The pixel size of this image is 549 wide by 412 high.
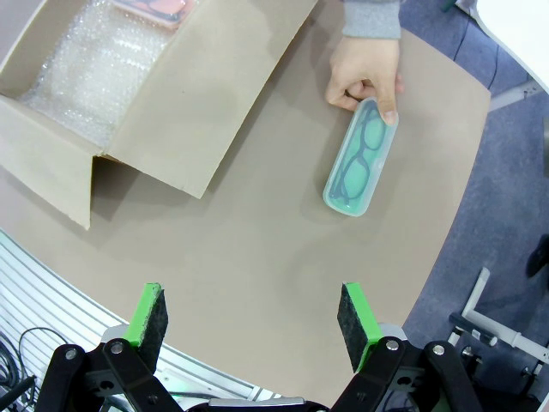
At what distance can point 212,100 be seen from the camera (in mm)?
345

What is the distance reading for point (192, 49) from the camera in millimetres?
316

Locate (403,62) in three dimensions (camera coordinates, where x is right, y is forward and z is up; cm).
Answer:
(20.0, 41.5, 23.3)

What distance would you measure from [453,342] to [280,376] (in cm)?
135.8

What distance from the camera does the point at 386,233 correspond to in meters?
0.418

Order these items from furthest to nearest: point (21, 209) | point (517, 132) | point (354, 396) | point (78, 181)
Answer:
point (517, 132), point (21, 209), point (78, 181), point (354, 396)

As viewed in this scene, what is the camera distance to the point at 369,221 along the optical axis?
1.365 ft

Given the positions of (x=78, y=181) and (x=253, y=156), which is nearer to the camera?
(x=78, y=181)

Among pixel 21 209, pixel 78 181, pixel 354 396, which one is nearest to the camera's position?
pixel 354 396

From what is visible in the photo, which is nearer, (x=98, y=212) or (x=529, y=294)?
(x=98, y=212)

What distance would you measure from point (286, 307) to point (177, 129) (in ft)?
0.891

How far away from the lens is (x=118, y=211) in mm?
398

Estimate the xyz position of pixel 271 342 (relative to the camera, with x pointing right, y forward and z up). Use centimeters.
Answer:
(-0.5, 41.4, -18.4)

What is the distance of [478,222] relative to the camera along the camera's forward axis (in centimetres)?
135.5

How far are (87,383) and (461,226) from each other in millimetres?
1612

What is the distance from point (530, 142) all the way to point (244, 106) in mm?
1894

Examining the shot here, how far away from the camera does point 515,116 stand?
1.370 m

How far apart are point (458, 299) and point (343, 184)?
54.02 inches

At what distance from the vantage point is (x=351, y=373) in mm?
423

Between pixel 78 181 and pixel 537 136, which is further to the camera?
pixel 537 136

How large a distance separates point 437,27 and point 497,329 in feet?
5.132

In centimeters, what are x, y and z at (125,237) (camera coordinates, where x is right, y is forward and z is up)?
(-20.9, 39.9, -3.5)

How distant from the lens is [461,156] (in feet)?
1.387
